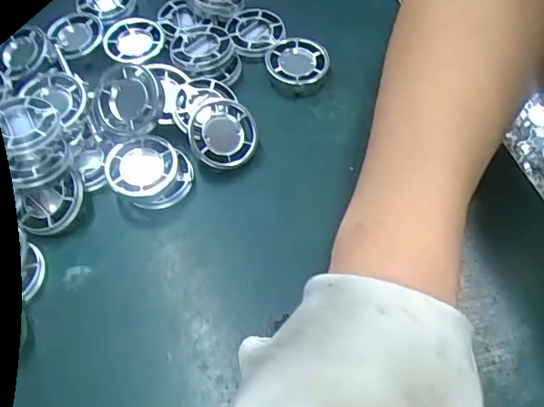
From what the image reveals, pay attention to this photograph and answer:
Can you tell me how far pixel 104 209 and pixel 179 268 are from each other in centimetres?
5.3

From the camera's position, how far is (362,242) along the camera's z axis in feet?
0.728

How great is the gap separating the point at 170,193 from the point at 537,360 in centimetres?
19.7

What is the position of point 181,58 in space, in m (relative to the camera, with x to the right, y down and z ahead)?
(-0.055, -0.089, 0.337)

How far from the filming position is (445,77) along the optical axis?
0.258 meters

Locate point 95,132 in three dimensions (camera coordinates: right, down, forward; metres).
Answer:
(-0.099, -0.039, 0.307)

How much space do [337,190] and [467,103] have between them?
0.087 m

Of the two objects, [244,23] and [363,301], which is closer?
[363,301]

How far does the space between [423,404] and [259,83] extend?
0.227m

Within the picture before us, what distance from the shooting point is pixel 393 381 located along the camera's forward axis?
17.1cm

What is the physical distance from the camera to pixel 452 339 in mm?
189

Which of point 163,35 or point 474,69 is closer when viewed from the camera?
point 474,69

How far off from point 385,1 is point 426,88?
0.495 ft

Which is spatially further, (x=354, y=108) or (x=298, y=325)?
(x=354, y=108)

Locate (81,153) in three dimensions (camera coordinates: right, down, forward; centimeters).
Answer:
(-10.9, -2.8, 31.3)

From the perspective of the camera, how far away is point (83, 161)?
316 mm

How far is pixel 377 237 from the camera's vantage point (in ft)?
0.721

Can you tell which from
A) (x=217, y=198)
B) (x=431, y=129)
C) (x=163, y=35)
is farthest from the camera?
(x=163, y=35)

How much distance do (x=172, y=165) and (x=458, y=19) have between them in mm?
165

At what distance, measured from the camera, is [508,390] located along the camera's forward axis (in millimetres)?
247

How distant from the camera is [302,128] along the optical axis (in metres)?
0.325

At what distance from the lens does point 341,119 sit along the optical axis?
1.082 ft

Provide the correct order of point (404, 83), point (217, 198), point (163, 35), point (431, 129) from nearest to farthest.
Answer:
point (431, 129) < point (404, 83) < point (217, 198) < point (163, 35)
